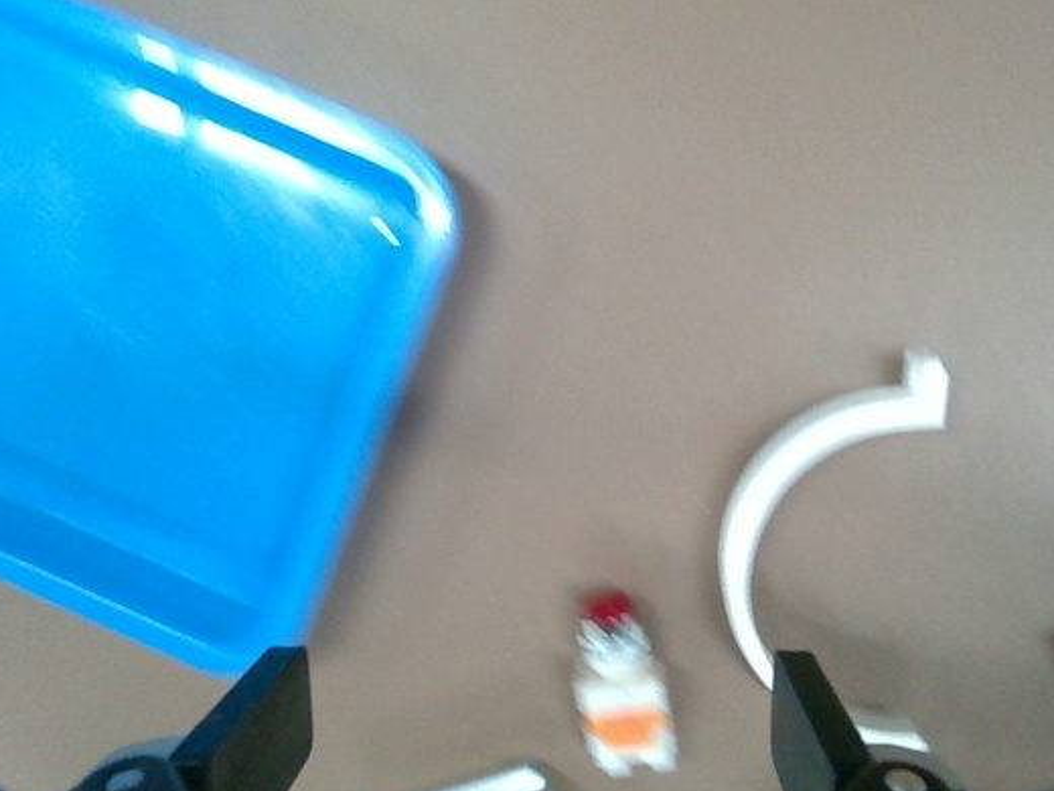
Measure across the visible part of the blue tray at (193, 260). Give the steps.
True size ~ 26.3 cm
Edge pixels: (2, 578), (214, 56)
Size in the image = sqrt((214 - 2)**2 + (578 - 56)**2) = 563 px
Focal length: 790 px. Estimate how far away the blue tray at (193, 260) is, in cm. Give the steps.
Distance = focal length * true size / size in the image = 790 * 26.3 / 563 = 36.9 cm
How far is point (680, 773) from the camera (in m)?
0.39
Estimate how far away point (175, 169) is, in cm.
36.7
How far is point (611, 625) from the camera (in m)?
0.36
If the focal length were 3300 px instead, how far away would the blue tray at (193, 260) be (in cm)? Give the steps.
Distance = focal length * true size / size in the image = 3300 * 26.3 / 563 = 154.2 cm
